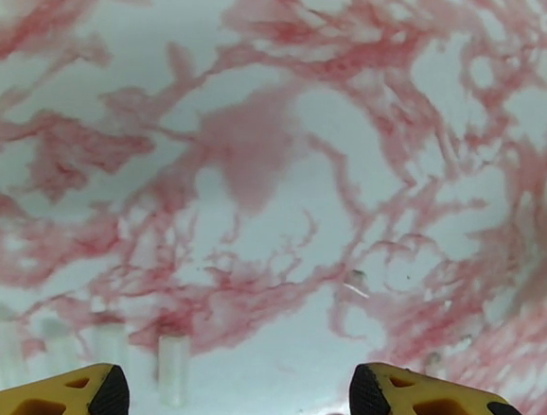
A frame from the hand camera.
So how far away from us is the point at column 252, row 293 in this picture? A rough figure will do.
202 mm

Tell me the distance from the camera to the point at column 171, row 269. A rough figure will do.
191 mm

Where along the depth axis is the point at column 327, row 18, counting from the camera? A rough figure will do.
223 mm

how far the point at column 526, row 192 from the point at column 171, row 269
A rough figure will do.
263 mm

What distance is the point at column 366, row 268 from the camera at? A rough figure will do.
221 mm

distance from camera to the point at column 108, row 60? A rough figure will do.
187 mm

